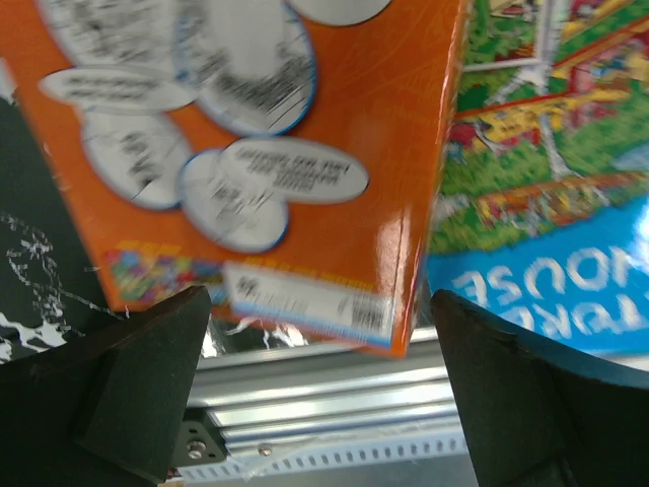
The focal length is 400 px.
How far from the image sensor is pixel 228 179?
0.118 metres

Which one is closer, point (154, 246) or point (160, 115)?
point (160, 115)

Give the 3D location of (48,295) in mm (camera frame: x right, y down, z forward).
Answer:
(-148, 26, 209)

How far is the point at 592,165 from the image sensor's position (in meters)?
0.111

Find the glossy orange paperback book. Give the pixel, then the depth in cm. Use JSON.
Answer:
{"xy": [395, 152], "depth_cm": 10.2}

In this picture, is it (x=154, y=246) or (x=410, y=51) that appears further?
(x=154, y=246)

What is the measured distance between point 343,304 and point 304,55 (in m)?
0.079

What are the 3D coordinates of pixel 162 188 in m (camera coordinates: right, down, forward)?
(-0.052, -0.019, 0.125)

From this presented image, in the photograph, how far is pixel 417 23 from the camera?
3.33 inches

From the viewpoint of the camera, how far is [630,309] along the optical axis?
13.4 cm

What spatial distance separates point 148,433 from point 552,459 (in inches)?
3.63

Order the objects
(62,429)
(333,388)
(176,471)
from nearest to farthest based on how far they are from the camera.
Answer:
(62,429), (333,388), (176,471)

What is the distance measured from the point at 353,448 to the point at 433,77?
315 millimetres

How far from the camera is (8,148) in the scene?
0.158 metres

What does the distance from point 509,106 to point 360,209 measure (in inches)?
1.92

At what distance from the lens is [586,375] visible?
0.071 m

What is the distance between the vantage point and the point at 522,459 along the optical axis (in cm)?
8.4

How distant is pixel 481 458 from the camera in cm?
10.6
